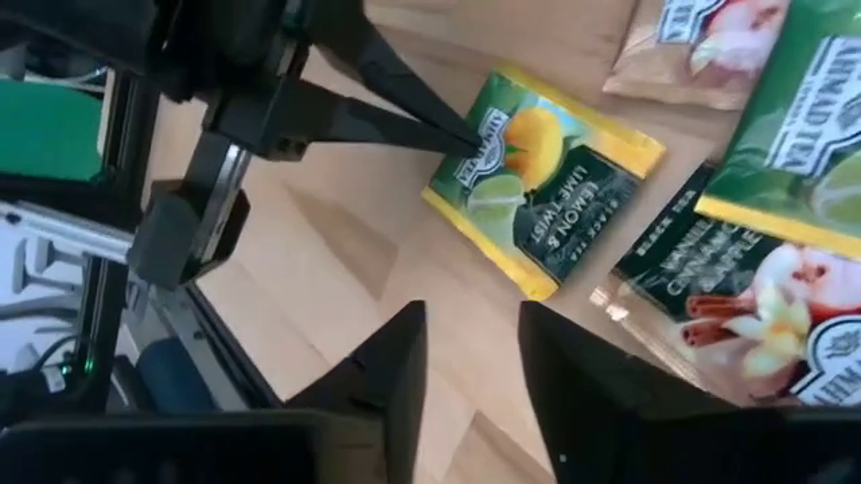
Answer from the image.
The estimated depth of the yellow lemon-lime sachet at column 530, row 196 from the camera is 16 centimetres.
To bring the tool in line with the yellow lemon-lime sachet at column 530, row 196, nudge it right.
